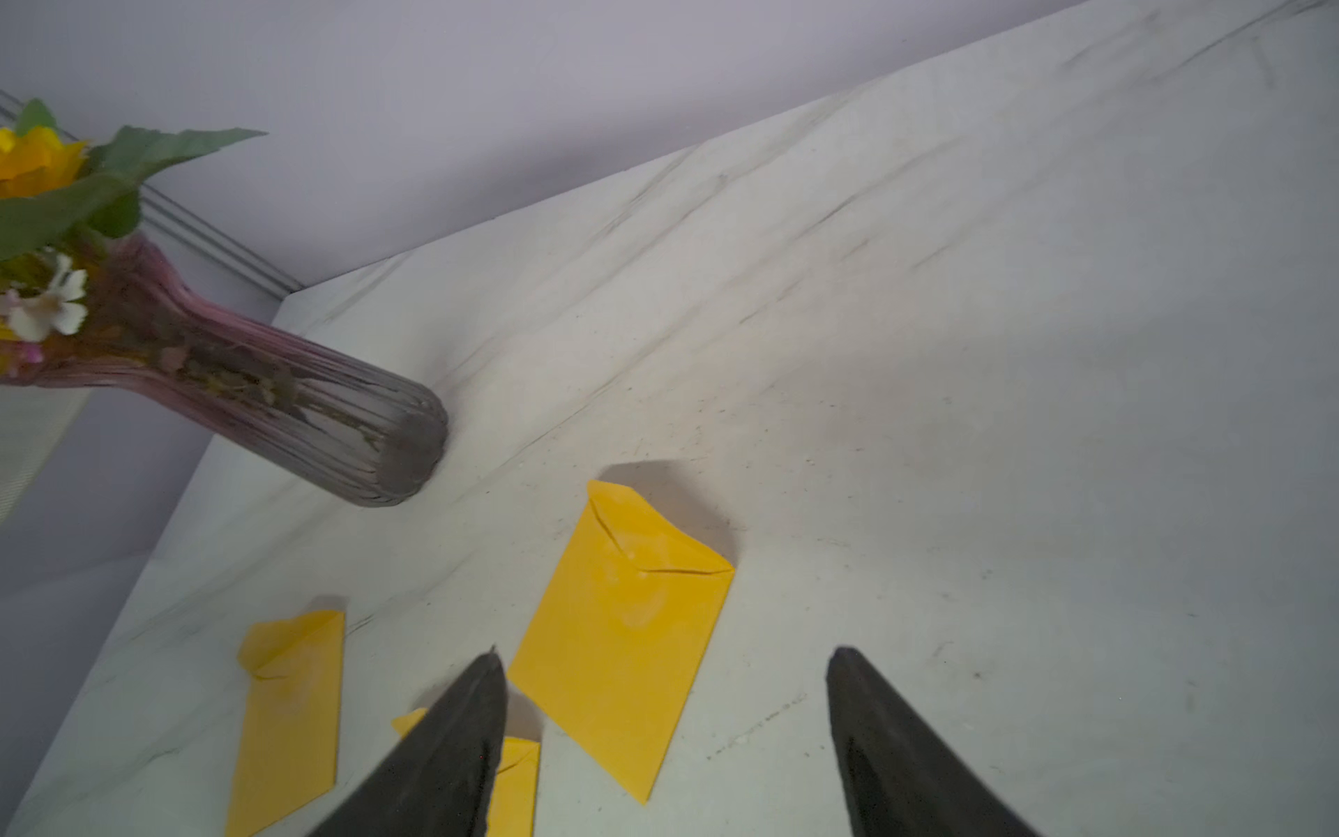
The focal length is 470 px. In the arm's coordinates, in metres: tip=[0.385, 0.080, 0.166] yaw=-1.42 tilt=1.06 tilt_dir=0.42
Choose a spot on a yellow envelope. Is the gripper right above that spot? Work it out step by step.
Yellow envelope: at (611, 652)
Where the gripper would land: (806, 697)
Offset right in the image ≈ -0.103 m
Offset up in the image ≈ 0.021 m
Image right, in the arm's axes = (cos(yaw), sin(yaw)) = (cos(-1.42), sin(-1.42)) = (0.150, -0.989)
Image up, in the arm's axes = (-sin(yaw), cos(yaw)) = (0.989, 0.150)
Move = offset right · image right + offset up · image up = -0.103 · (0.150, -0.989) + 0.021 · (0.989, 0.150) = (0.005, 0.105) m
Goal = tip + move = (0.385, 0.080) + (0.005, 0.105) = (0.390, 0.185) m
Length of the move = √(0.005² + 0.105²) = 0.105 m
Lined up (within 0.02 m)? 0.105 ≥ 0.02, so no
